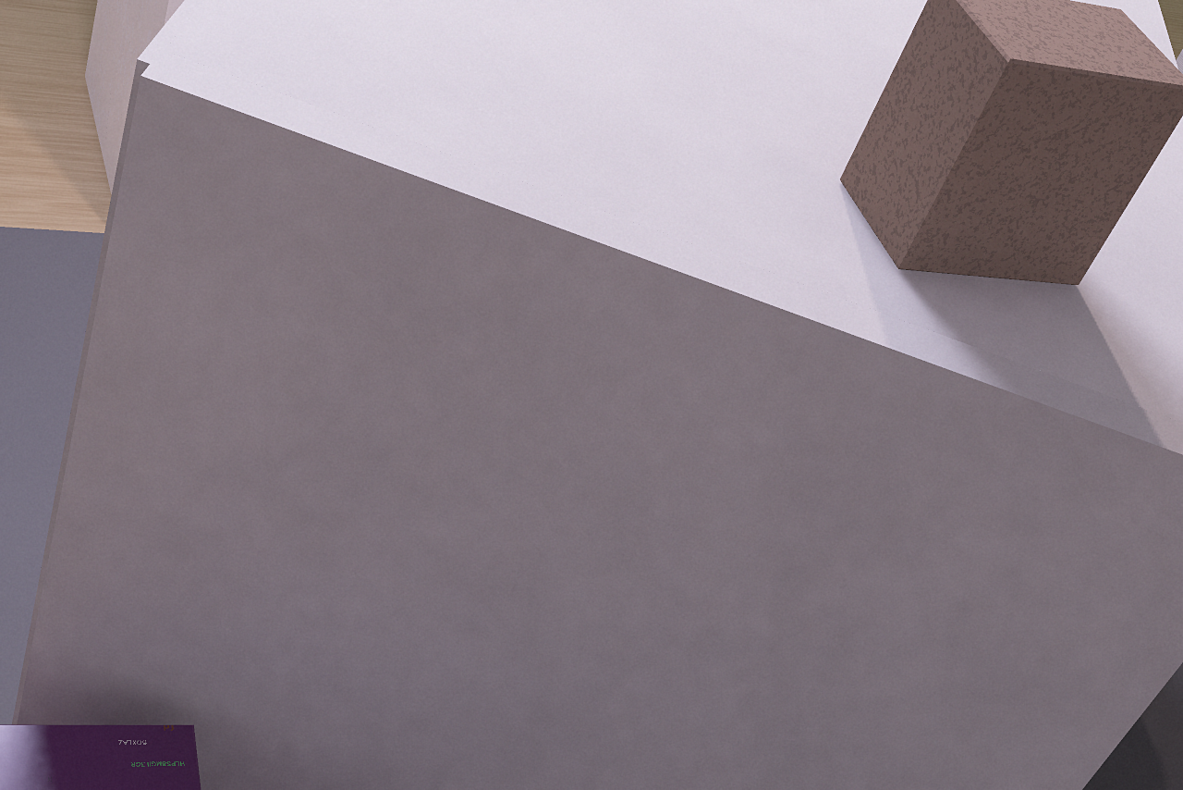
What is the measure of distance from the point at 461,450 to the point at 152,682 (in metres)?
0.144

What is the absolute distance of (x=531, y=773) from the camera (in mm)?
545

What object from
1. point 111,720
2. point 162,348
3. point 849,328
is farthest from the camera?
point 111,720

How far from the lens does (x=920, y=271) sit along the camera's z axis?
470 mm

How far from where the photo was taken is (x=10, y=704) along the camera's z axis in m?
0.648

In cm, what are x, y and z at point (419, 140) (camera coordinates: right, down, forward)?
(-4.3, -6.4, 43.9)

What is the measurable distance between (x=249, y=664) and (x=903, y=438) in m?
0.214

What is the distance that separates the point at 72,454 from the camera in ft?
1.619

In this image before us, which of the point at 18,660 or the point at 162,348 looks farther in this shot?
the point at 18,660

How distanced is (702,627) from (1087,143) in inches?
6.64

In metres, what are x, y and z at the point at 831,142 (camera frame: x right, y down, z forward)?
(0.070, -0.073, 0.511)

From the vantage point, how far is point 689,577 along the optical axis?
1.602 feet

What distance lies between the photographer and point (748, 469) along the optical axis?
1.520ft

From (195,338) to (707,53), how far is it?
0.178m

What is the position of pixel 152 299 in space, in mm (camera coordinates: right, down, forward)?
(-115, -25, 458)

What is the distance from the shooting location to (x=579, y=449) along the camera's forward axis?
1.532 feet

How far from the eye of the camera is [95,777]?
51.3 centimetres

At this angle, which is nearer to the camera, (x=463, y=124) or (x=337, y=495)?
(x=463, y=124)

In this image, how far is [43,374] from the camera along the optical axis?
2.580 ft

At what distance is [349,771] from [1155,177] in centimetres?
32.1

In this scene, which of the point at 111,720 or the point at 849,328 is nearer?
the point at 849,328

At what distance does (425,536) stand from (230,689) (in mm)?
96

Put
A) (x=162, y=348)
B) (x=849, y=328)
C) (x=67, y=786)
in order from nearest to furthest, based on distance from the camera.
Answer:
(x=849, y=328) < (x=162, y=348) < (x=67, y=786)
